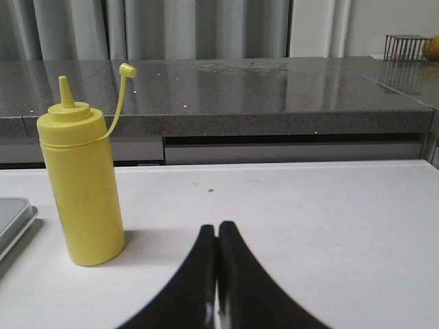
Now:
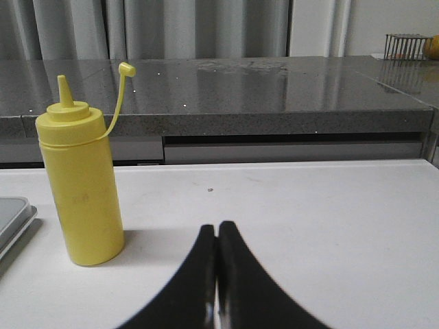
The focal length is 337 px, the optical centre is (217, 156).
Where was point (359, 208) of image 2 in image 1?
[359, 208]
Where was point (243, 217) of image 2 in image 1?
[243, 217]
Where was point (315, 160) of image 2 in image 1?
[315, 160]
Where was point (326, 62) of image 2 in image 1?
[326, 62]
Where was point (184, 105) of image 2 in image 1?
[185, 105]
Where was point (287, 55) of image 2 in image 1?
[287, 56]
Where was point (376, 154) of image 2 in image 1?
[376, 155]
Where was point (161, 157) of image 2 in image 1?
[162, 157]
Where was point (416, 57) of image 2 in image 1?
[416, 58]
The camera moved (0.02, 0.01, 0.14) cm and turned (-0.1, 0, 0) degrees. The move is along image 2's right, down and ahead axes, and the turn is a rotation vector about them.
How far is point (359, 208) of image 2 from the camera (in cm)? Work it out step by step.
Match in image 1: (359, 208)
Lens distortion: small
Corrected for the turn = (359, 208) rotated by (0.1, 0, 0) degrees = (359, 207)
Shift in y = 207 − 208 = -1 px, too small to triangulate
Estimated depth ≈ 46.6 cm
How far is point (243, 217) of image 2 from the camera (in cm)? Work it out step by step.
Match in image 1: (243, 217)
Lens distortion: small
Corrected for the turn = (243, 217) rotated by (0.1, 0, 0) degrees = (243, 216)
Shift in y = 216 − 217 = -1 px, too small to triangulate
Estimated depth ≈ 45.2 cm
